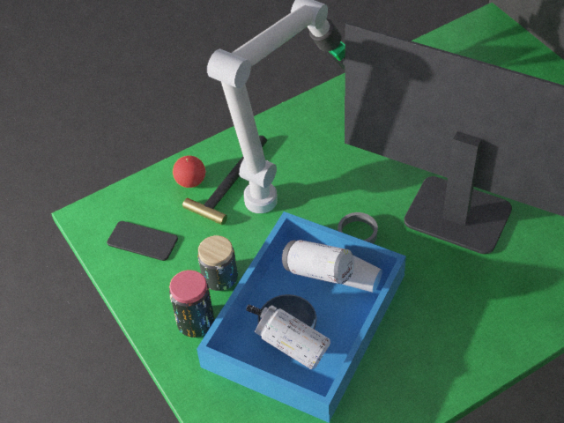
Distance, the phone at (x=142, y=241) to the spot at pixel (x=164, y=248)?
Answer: 0.2 ft.
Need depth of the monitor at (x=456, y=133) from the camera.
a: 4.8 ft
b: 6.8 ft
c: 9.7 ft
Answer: b
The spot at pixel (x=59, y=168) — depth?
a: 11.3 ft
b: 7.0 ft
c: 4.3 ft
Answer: a
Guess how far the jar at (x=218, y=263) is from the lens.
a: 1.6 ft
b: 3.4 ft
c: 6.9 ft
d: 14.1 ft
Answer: c
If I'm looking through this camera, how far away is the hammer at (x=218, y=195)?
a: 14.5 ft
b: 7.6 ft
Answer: b
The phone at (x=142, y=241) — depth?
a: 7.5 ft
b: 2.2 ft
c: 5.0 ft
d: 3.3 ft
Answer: a
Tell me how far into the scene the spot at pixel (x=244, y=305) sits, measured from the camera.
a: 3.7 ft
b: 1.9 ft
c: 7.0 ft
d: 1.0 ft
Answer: c
